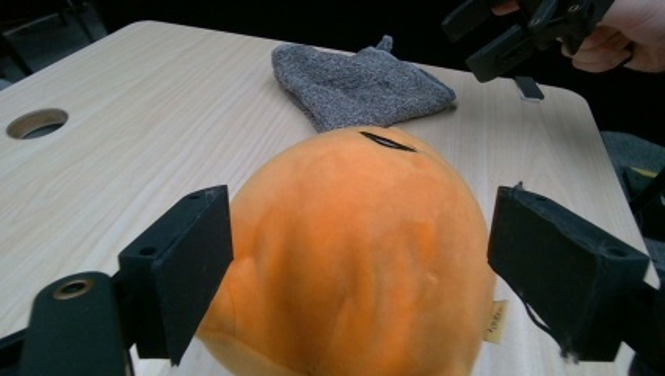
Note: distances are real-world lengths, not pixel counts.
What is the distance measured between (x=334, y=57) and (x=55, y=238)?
0.281 metres

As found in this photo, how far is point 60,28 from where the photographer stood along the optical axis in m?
1.881

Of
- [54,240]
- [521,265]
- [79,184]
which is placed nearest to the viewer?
[521,265]

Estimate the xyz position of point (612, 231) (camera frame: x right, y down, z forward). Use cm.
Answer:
(20.9, 3.2, 25.2)

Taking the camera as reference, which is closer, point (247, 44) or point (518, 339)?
point (518, 339)

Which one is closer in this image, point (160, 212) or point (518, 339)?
point (518, 339)

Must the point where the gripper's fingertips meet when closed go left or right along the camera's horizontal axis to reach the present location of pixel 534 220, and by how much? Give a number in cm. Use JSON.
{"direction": "right", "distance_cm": 3.9}

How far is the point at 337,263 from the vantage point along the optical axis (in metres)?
0.111

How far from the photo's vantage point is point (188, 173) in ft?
0.919

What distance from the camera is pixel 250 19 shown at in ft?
1.814

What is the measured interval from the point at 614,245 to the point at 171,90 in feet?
1.299

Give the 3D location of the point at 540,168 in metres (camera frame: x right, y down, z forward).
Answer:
(0.183, -0.017, 0.298)

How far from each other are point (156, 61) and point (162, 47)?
3.9 centimetres

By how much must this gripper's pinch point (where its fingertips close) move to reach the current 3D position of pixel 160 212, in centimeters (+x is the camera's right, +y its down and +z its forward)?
(-13.7, 1.1, 13.7)

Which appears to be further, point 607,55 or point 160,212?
point 607,55

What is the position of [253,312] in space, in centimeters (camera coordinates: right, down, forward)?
(-2.7, 4.3, 11.6)

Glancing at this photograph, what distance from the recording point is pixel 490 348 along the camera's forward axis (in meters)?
0.192

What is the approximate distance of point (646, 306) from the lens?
0.200ft

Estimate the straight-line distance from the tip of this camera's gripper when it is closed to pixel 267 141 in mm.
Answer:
214

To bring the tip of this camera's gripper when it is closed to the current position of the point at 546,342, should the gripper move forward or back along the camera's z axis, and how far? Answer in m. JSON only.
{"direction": "forward", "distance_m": 0.081}

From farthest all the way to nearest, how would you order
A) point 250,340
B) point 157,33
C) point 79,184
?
1. point 157,33
2. point 79,184
3. point 250,340

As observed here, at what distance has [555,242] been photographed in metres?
0.074

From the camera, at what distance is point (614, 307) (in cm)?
6.4

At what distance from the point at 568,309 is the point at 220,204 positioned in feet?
0.274

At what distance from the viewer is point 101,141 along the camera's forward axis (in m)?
0.305

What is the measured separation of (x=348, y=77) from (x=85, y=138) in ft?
0.828
